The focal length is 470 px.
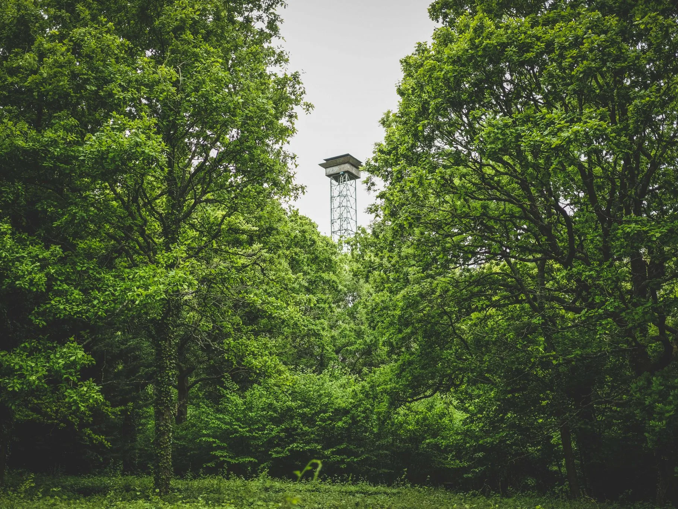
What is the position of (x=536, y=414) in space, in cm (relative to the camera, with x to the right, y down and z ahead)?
(527, 428, 1279)

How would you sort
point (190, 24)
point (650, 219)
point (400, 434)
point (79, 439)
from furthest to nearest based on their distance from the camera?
point (400, 434) → point (79, 439) → point (190, 24) → point (650, 219)

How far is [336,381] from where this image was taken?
21909 mm

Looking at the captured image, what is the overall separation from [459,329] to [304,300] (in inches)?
230

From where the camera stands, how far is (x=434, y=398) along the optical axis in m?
16.9

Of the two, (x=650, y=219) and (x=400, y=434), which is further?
(x=400, y=434)

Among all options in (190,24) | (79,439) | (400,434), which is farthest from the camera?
(400,434)

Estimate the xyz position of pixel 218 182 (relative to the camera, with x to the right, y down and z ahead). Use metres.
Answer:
(-3.63, -2.16, 14.20)

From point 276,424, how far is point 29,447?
9140mm

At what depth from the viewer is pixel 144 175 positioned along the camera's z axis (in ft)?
38.2

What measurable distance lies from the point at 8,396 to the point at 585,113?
14002mm

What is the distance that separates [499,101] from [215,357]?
1414 cm

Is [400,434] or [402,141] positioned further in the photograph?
[400,434]

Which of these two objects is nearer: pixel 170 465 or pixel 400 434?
pixel 170 465

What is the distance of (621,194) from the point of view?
10827mm

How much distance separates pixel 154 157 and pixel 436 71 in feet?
22.6

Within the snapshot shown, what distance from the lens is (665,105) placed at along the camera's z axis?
32.3 ft

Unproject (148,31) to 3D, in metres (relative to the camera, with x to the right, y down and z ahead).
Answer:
(-5.73, -6.69, 14.13)

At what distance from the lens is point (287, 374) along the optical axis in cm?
1501

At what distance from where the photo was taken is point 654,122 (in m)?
10.1

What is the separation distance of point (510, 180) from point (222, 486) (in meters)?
11.6

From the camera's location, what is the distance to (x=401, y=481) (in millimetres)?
19895

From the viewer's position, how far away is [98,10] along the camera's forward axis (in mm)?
14105
